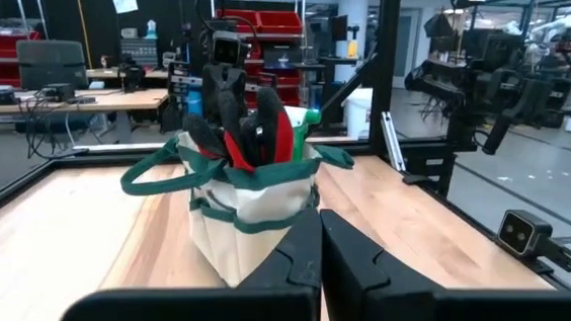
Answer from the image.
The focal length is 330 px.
The distance between the lens and point [64, 165] is 0.71 m.
Straight-line distance, point [515, 179] to point [529, 155]: 1.00 m.
Point [141, 22] has a depth from the camera of 4.63 m.
The actual distance between point [64, 165] and point [547, 35] is close to 6.02 m.
The z-distance from the camera to point [547, 35] is 4.62 m.
Measured from the camera, point [529, 155] is 3.67 m away.
